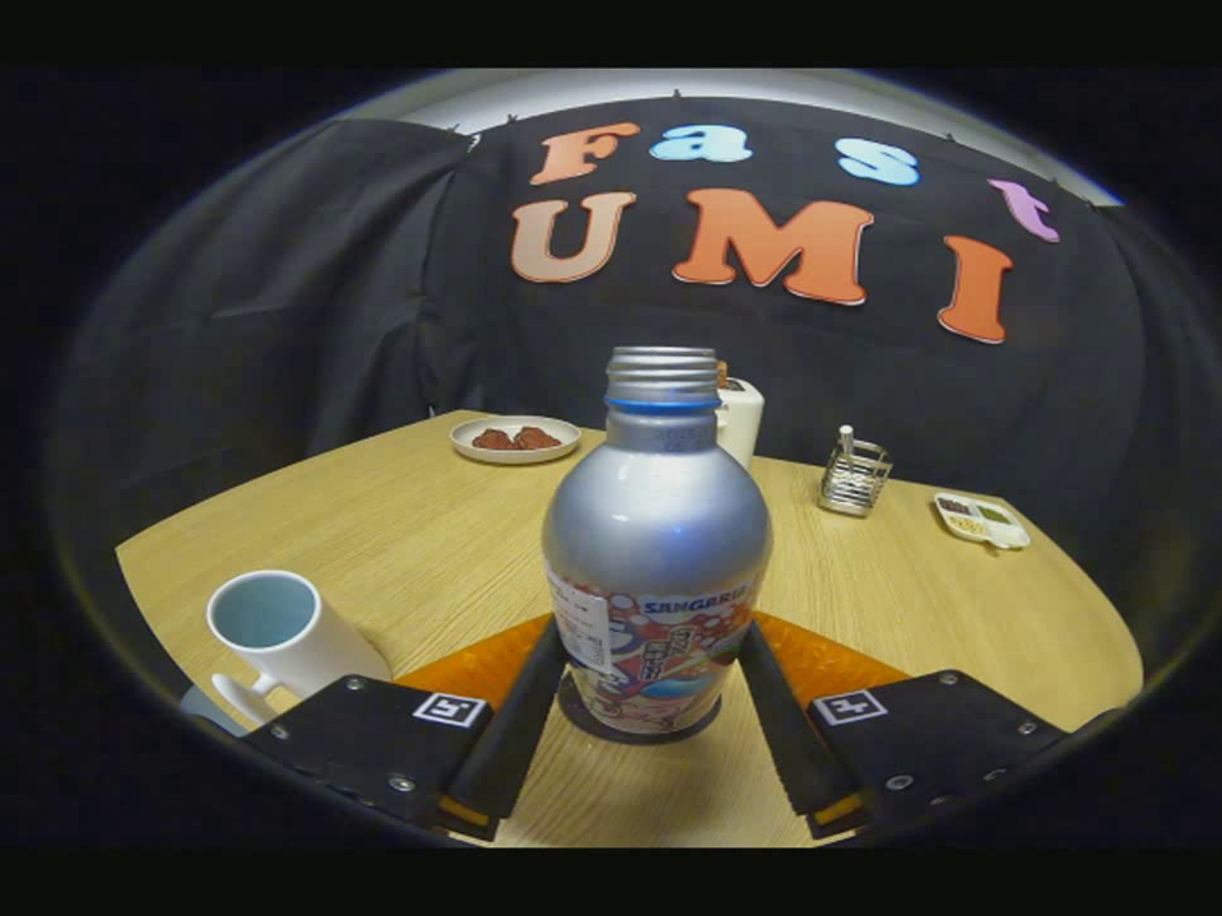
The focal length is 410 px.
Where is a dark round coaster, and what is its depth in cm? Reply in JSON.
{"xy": [570, 708], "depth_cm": 19.3}
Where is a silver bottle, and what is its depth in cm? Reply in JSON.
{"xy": [655, 520], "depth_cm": 9.7}
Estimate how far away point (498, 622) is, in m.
0.27
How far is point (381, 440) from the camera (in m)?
0.64
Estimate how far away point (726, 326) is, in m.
0.75
